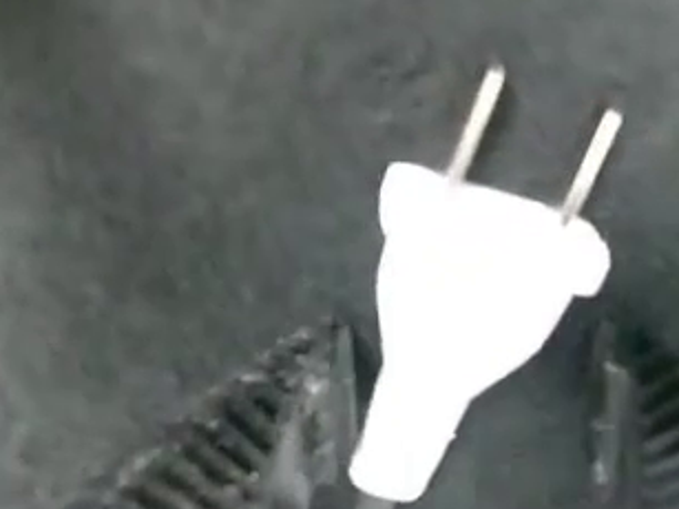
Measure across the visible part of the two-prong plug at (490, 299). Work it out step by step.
Actual span ≈ 2.1 cm
Edges: (377, 287), (566, 308)
Apparent span = √((566 - 377)² + (308 - 287)²) = 190 px
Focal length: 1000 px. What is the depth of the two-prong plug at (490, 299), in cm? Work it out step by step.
Distance = focal length × actual span / apparent span = 1000 × 2.1 / 190 = 11.1 cm
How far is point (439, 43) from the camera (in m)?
0.100
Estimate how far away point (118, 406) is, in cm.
12.2
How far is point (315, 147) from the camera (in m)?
0.106
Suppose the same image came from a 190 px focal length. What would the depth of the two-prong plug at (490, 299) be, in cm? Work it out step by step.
Distance = focal length × actual span / apparent span = 190 × 2.1 / 190 = 2.1 cm
